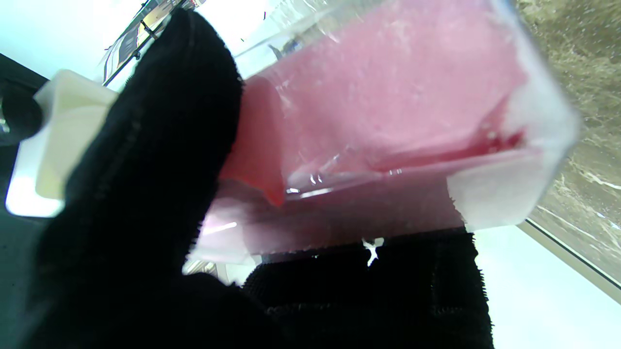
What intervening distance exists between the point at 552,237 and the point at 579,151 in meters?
0.292

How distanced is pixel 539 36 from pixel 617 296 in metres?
0.418

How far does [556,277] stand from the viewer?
394mm

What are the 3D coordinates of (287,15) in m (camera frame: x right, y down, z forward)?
(-0.055, -0.333, 0.539)

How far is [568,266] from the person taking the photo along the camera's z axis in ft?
1.284

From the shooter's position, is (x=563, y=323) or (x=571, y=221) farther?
(x=563, y=323)

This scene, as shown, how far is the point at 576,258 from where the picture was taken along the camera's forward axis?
38.0 cm

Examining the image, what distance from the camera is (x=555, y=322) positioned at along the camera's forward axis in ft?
1.221

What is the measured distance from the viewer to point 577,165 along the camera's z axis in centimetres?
21.1

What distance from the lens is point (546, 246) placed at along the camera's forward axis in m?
0.413

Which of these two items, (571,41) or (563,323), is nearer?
(571,41)

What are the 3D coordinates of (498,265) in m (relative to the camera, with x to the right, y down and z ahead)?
(0.308, 0.145, 0.439)

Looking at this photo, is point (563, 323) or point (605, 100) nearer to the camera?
point (605, 100)

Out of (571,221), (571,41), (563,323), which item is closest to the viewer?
(571,41)

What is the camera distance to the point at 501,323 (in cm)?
40.5

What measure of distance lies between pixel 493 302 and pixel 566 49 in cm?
41.3

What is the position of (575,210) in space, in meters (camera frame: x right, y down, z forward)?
(0.265, 0.032, 0.265)

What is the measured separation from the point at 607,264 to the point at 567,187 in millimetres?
144

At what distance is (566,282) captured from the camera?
1.263ft

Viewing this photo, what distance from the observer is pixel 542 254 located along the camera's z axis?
415 millimetres

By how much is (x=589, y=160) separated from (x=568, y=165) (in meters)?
0.024

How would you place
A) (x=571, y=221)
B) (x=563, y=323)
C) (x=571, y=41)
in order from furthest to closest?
(x=563, y=323) → (x=571, y=221) → (x=571, y=41)
